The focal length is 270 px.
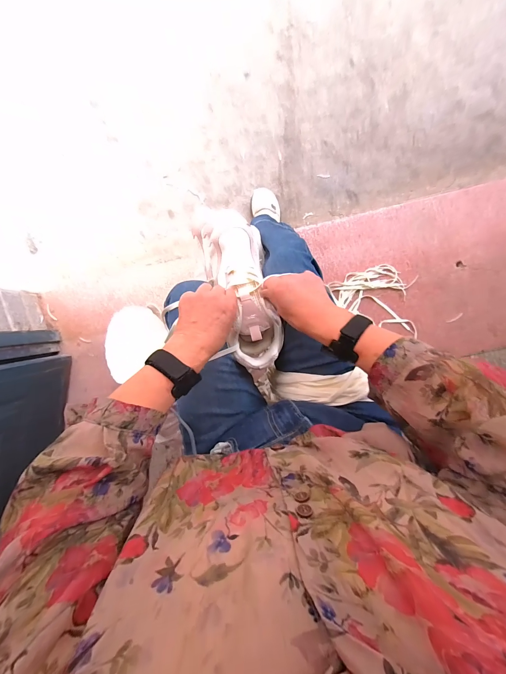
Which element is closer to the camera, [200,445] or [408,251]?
[200,445]

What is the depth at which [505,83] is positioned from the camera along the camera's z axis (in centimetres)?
85.0

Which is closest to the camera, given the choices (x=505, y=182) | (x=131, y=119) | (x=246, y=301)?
(x=246, y=301)

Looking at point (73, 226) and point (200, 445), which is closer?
point (200, 445)

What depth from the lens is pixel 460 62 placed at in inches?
32.75

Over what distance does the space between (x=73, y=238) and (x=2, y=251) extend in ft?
2.000

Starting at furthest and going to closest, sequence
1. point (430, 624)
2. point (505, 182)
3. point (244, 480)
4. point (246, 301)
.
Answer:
point (505, 182)
point (246, 301)
point (244, 480)
point (430, 624)

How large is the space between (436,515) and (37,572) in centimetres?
25.9

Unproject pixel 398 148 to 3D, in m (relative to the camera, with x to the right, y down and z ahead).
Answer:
(0.454, -0.589, 0.856)

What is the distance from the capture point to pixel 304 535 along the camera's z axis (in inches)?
7.09

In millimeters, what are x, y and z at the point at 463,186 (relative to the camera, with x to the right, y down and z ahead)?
(635, -453, 825)

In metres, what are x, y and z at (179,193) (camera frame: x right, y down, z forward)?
(-0.243, -0.475, 0.904)

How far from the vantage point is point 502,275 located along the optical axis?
33.25 inches

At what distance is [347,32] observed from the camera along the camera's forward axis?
0.873 metres

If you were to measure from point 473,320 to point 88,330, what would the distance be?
1.242m

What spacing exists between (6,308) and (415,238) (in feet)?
4.020

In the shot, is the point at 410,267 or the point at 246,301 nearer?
the point at 246,301

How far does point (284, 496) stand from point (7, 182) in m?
1.329

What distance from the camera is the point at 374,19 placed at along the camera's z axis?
0.863 metres

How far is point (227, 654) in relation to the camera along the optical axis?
129mm

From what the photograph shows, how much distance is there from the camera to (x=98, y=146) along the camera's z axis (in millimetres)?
926

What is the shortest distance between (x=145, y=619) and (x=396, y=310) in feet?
2.988

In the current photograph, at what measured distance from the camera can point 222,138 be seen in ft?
2.951
